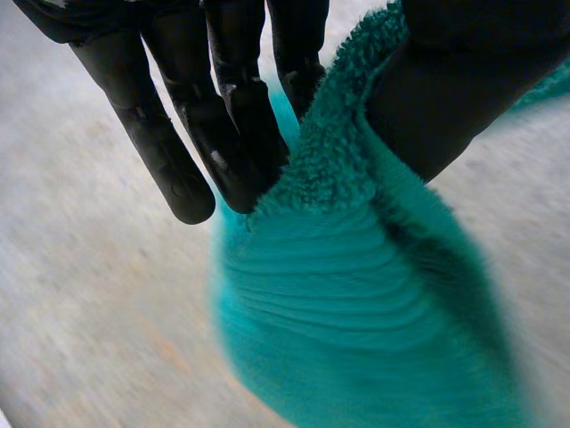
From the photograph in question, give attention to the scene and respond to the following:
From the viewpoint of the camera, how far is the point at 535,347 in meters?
0.476

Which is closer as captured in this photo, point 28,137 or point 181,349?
point 181,349

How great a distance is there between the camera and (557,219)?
0.543m

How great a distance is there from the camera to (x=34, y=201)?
2.163ft

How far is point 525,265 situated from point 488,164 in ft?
0.586

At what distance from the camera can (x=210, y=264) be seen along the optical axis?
0.574m

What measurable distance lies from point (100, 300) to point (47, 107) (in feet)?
1.538

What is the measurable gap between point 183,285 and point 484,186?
52.1 centimetres

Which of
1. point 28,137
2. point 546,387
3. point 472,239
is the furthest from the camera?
point 28,137

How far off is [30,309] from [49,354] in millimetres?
87

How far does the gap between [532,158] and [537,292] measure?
232 millimetres

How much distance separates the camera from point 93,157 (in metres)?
0.687

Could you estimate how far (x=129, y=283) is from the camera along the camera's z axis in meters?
0.575

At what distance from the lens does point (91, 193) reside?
25.77 inches

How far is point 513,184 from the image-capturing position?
575mm

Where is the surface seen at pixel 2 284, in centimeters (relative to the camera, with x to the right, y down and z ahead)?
(-49.0, 11.7, 59.8)

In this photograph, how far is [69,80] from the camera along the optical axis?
786mm

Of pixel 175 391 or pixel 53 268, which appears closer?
pixel 175 391

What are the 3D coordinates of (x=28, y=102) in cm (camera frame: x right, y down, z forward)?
(-56.9, -25.3, 76.4)

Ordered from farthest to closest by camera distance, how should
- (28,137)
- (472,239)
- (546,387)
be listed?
(28,137)
(472,239)
(546,387)

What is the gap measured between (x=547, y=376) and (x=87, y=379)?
2.126ft

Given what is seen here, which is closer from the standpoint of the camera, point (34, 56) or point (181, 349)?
point (181, 349)

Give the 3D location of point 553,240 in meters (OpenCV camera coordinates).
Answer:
(0.411, 0.036, 0.531)
